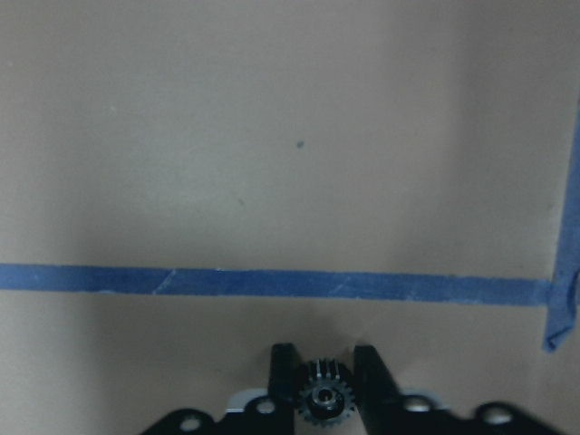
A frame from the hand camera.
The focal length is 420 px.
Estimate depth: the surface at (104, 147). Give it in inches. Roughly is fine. roughly 6 in
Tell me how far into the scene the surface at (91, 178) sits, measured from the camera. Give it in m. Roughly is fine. roughly 0.15 m
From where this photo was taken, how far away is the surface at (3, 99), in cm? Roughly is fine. roughly 14 cm
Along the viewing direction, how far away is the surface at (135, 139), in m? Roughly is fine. roughly 0.14 m
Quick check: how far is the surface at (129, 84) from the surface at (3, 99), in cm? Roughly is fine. roughly 4 cm
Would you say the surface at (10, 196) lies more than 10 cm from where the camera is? yes
